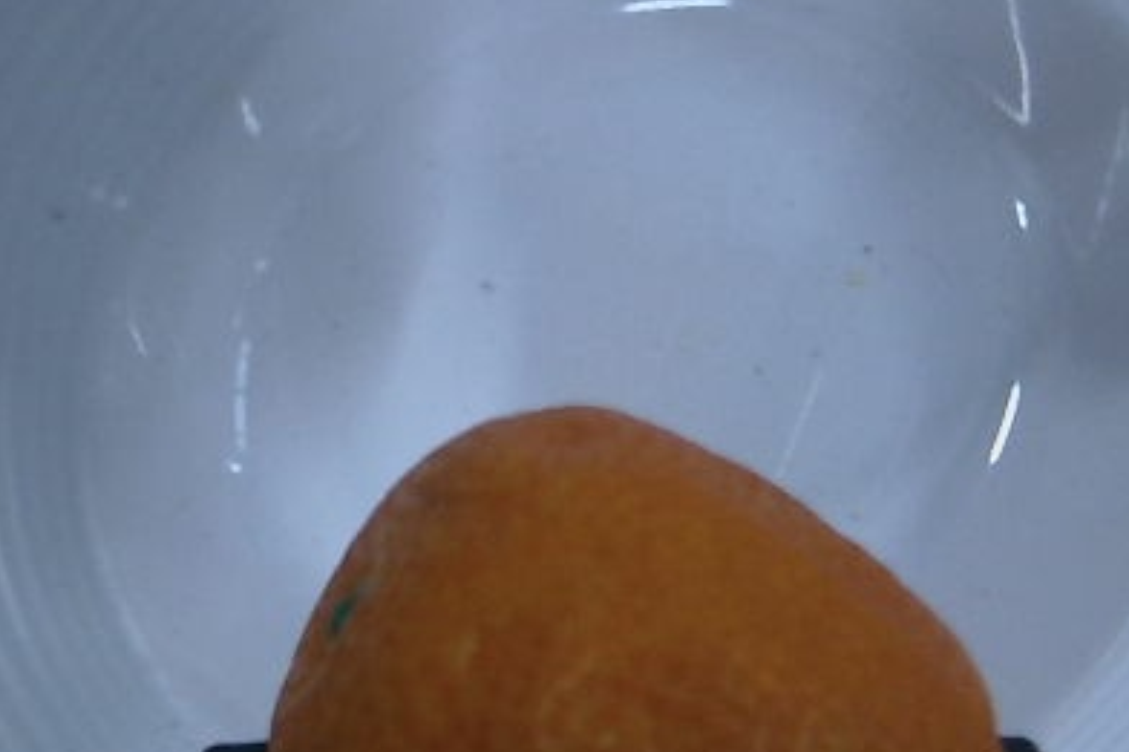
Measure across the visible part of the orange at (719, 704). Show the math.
Real size ≈ 7.4 cm
Endpoints: (277, 704), (989, 704)
Size in the image = 989 - 277 = 712 px
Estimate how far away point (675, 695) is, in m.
0.13
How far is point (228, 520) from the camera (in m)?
0.20
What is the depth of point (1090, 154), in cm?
18.4
